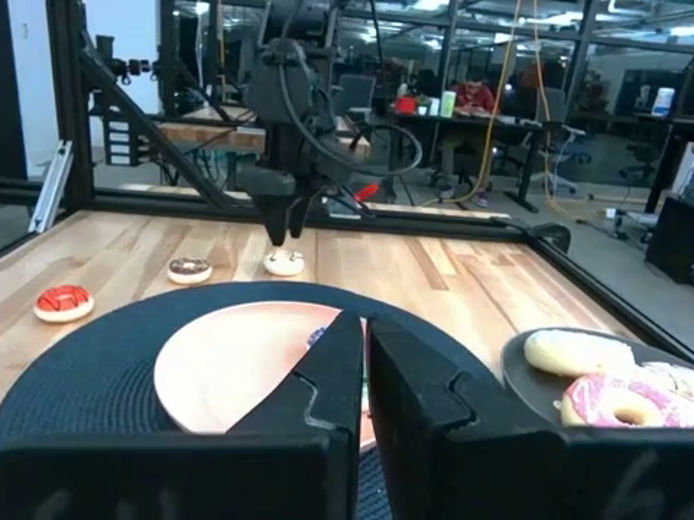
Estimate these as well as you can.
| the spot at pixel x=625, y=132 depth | 4.127 metres |
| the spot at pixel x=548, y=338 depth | 0.414 metres |
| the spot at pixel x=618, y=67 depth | 3.998 metres |
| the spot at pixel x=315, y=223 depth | 0.782 metres |
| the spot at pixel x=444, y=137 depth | 3.799 metres |
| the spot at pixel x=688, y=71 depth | 3.600 metres |
